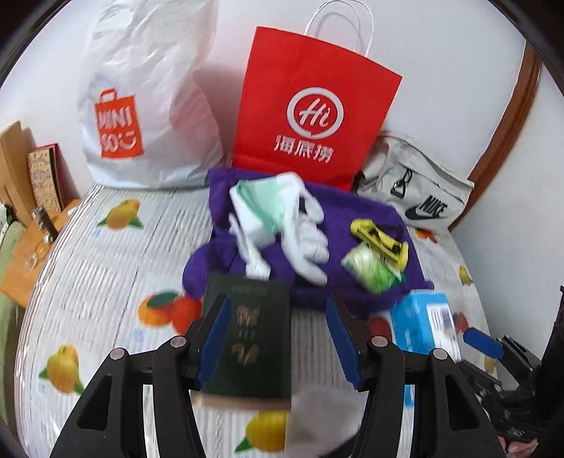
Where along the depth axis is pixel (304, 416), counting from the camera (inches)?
6.8 inches.

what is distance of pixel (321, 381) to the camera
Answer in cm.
20.4 centimetres.

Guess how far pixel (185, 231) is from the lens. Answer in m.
0.281 metres.

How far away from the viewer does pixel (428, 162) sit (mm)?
343 millimetres.

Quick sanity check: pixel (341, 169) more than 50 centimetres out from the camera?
Nope.

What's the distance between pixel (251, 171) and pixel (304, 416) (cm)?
35.3 centimetres.

